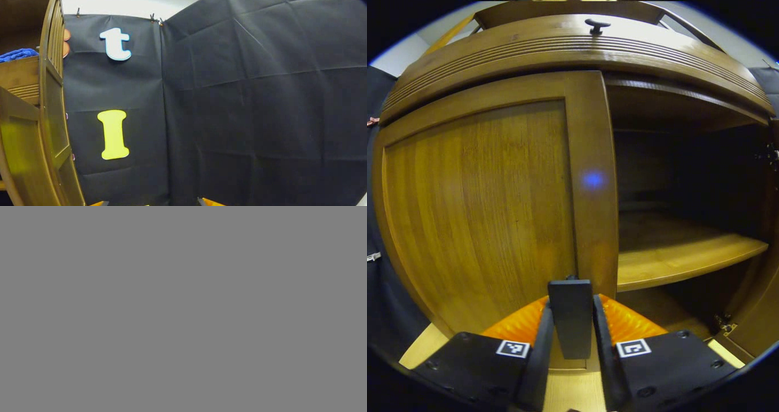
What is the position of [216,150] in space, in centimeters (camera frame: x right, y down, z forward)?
(17.6, 27.1, 86.2)

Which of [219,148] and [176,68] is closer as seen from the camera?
[219,148]

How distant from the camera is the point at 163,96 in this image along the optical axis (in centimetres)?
124.7

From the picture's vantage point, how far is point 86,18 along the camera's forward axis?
999mm

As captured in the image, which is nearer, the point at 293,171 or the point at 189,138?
the point at 293,171

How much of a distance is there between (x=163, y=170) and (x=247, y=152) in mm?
655

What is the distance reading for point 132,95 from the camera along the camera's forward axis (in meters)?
1.09

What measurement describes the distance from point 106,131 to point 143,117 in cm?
27.5

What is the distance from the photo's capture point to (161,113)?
120.4 centimetres

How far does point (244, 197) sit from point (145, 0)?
1.85 meters

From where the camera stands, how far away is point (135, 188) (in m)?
0.98

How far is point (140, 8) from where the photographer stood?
4.333 ft

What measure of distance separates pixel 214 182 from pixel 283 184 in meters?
0.39

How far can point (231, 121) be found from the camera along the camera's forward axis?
0.81 m

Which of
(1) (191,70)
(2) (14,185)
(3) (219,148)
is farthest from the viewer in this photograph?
(1) (191,70)

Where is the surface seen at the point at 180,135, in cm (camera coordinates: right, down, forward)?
(-1.4, 22.9, 108.2)

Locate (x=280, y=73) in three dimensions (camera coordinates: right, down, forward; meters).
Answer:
(0.394, -0.141, 0.626)

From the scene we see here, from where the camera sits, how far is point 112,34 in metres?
1.07

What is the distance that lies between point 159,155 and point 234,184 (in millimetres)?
570

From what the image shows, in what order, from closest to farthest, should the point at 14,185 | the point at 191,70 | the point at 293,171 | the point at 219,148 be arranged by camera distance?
1. the point at 14,185
2. the point at 293,171
3. the point at 219,148
4. the point at 191,70

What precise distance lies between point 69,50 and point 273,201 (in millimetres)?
1396

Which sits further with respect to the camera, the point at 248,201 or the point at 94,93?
the point at 94,93

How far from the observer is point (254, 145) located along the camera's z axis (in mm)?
702
